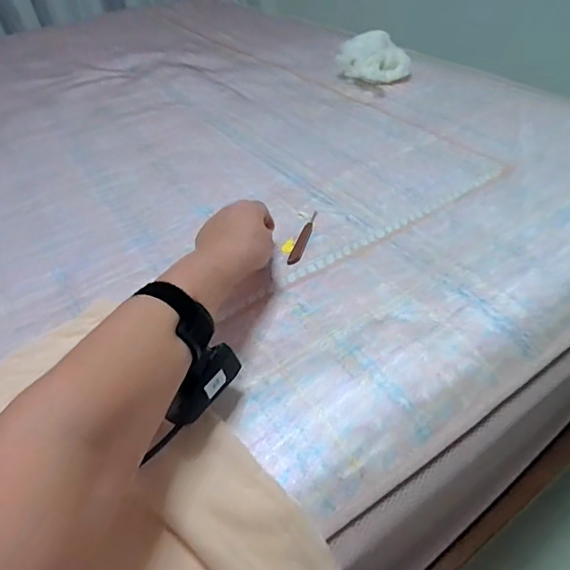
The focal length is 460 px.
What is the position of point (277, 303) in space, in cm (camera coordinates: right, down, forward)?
(-0.8, 2.0, 49.8)

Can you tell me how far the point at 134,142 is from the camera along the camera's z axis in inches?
32.87

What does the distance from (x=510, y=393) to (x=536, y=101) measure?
2.079 ft

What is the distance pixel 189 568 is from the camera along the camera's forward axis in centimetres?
32.6

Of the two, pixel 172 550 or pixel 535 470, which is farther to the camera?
pixel 535 470

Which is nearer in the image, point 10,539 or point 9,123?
point 10,539

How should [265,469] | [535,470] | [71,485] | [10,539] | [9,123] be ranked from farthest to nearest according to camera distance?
[9,123] > [535,470] > [265,469] > [71,485] > [10,539]

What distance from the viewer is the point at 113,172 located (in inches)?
30.08

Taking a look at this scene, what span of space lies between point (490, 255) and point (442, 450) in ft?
0.806

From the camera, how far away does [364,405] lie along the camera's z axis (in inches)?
15.95

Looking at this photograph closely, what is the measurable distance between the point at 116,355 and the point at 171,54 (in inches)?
46.01

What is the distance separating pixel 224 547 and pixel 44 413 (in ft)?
0.540

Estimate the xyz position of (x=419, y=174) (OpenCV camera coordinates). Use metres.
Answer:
(0.195, -0.160, 0.664)

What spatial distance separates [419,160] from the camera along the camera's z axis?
0.694 metres

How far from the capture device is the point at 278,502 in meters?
0.342

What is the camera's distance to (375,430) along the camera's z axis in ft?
1.290

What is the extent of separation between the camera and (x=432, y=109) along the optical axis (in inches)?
32.55

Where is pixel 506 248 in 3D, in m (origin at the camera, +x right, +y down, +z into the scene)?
(0.261, -0.043, 0.539)

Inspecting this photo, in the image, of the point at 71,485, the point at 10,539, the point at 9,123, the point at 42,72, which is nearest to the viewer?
the point at 10,539

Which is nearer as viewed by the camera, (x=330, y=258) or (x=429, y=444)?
(x=429, y=444)

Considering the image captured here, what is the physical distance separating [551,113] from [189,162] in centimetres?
62.2

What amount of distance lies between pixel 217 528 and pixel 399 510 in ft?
0.497

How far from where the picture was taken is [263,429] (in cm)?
39.0
